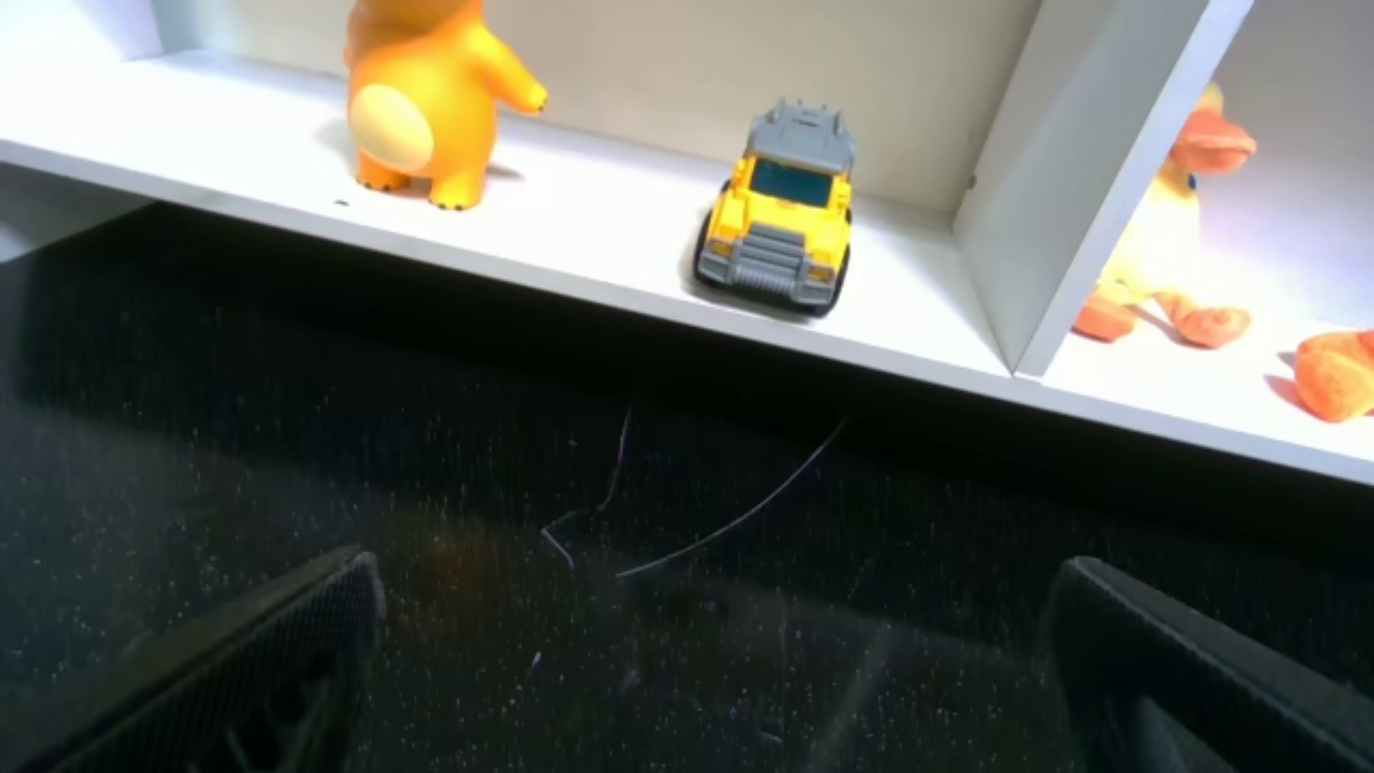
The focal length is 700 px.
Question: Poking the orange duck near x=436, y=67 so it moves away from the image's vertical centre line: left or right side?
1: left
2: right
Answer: 2

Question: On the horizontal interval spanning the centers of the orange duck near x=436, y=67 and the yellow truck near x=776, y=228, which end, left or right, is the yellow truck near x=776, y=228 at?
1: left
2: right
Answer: 2

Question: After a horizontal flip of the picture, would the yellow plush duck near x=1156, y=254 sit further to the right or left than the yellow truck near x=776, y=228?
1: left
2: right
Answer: 1

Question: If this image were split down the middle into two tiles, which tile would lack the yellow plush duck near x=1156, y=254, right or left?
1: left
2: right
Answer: 1

